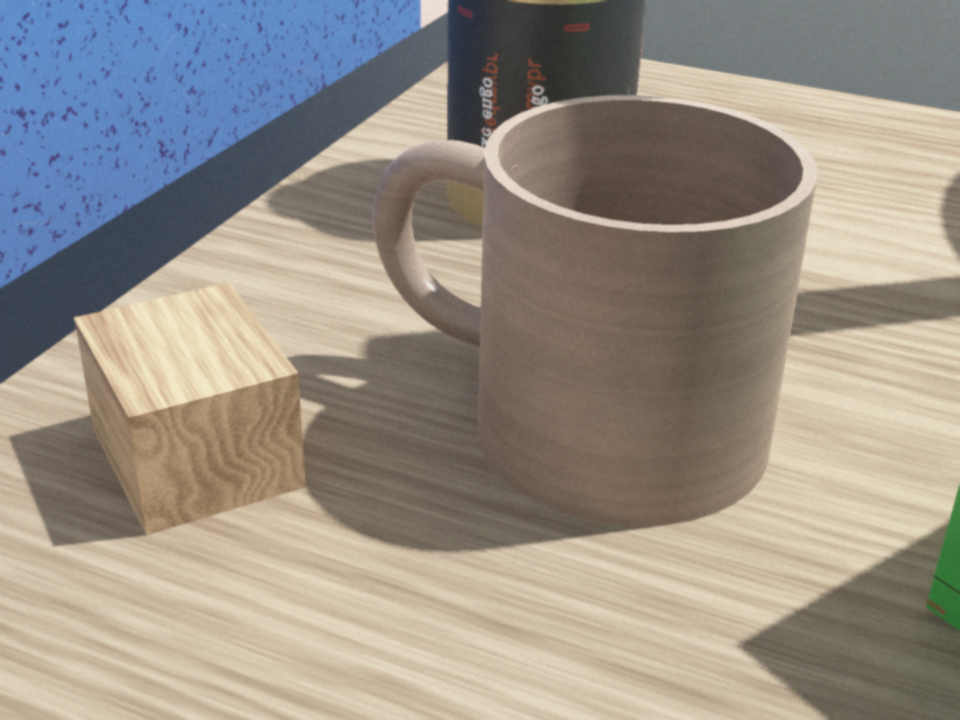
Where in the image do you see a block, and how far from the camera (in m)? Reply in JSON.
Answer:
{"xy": [192, 405], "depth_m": 0.287}

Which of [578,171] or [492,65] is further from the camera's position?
[492,65]

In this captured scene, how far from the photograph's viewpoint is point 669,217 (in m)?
0.338

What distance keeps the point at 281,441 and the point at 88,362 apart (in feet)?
0.167

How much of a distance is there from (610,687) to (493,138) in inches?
4.88

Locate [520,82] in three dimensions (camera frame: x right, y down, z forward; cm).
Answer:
(1.2, -8.4, 39.9)

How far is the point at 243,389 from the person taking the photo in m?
0.292

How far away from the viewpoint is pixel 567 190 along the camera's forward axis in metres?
0.332

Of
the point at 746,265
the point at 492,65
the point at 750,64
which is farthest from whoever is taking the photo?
the point at 750,64

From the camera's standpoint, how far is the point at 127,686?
260 mm

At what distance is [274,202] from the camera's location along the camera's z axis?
17.45 inches

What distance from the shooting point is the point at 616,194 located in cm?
33.6

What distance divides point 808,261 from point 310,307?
15.6 cm

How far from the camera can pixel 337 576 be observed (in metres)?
0.288

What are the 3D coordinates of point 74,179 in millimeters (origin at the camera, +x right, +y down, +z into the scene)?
(-220, -98, 718)

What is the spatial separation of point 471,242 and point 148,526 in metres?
0.162

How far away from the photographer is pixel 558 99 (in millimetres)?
401
